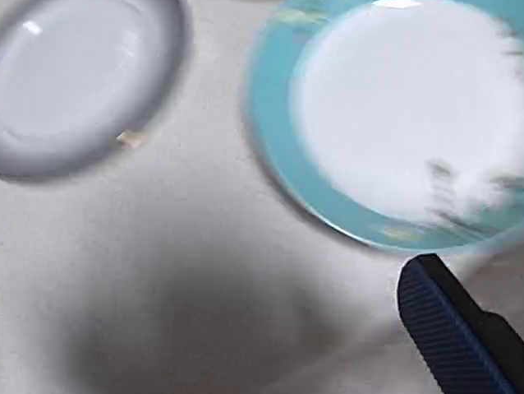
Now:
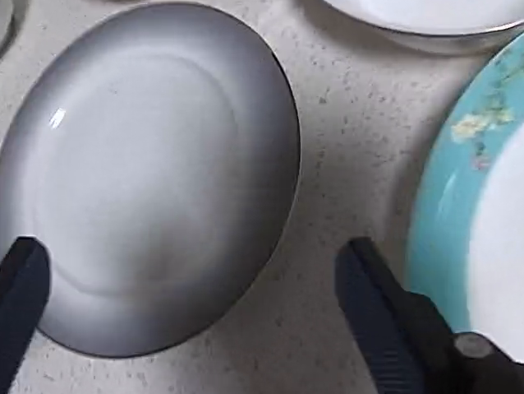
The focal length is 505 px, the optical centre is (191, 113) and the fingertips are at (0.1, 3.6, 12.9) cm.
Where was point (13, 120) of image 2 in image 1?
out of view
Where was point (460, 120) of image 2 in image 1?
[285, 15]
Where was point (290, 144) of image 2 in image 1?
[184, 45]
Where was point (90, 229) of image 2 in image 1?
[35, 104]
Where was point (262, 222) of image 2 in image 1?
[161, 87]
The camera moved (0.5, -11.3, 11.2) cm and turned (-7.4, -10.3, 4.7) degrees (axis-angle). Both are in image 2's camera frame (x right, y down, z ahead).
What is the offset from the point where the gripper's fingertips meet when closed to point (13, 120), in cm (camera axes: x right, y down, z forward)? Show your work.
Same point in image 1: out of view, so can't triangulate
Depth ≈ 33.1 cm
Right of the camera ≈ -12.2 cm
Down from the camera ≈ 0.5 cm
From the fingertips = (right, down, depth) - fingertips = (-12.2, 0.5, 33.1) - (0.1, 3.6, 12.9) = (-12.3, -3.1, 20.2) cm
Between the fingers? no
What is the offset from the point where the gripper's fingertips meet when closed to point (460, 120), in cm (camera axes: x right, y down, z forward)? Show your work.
Same point in image 1: (285, 15)
Lens distortion: large, but it mostly cancels out here
Corrected for the turn = (285, 15) rotated by (7.4, 10.3, -4.7) degrees = (377, -74)
Parallax in y = -74 - 120 = -194 px
Pixels from centre = -74 - 113 = -187 px
Depth = (focal length · move down - pixels from centre · move ahead) / parallax = (505 · (-11.3) - (-187) · 11.2) / (-194) = (-5706.5 - (-2094.4)) / (-194) = -3612.1 / (-194) = 18.6 cm
Right of the camera ≈ 11.0 cm
Down from the camera ≈ 0.3 cm
From the fingertips = (right, down, depth) - fingertips = (11.0, 0.3, 18.6) - (0.1, 3.6, 12.9) = (10.9, -3.3, 5.7) cm
Between the fingers? no
